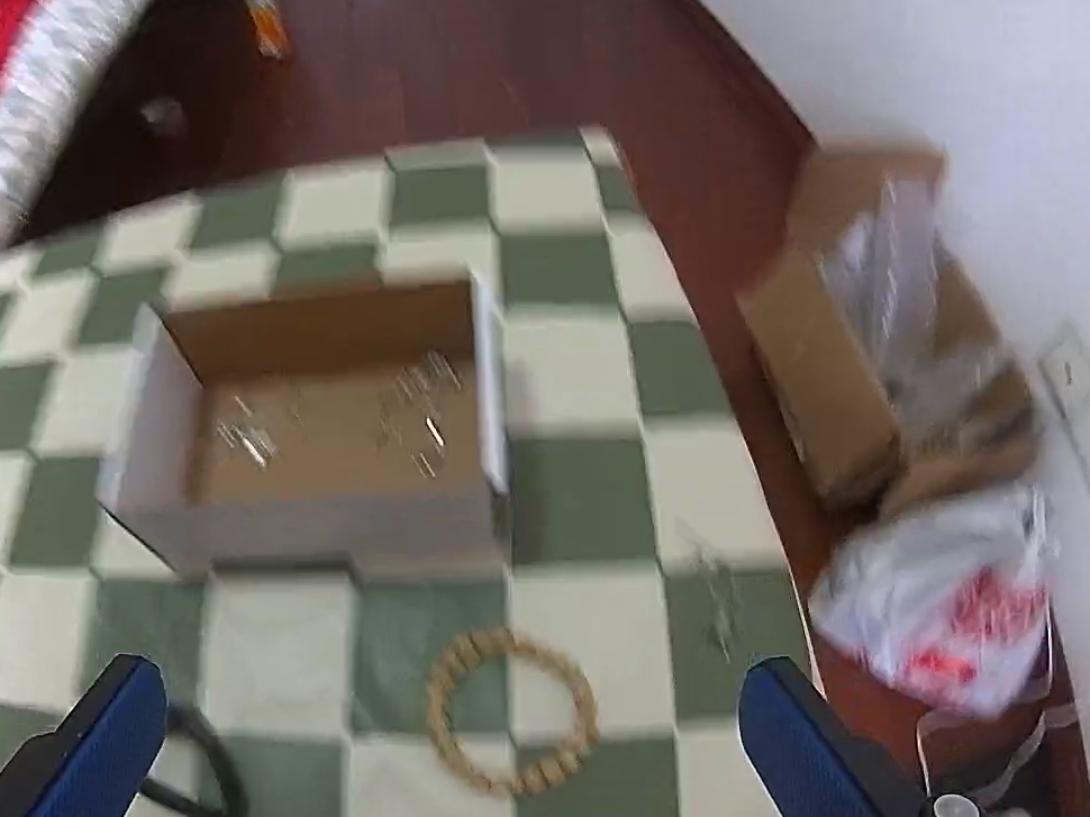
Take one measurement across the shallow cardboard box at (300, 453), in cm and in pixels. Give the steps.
Actual size ≈ 13.8 cm
Edge pixels: (291, 295), (307, 563)
Apparent size = √((307 - 291)² + (563 - 295)²) = 268 px
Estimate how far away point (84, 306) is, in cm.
45.2
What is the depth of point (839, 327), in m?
0.688
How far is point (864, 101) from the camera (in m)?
0.853
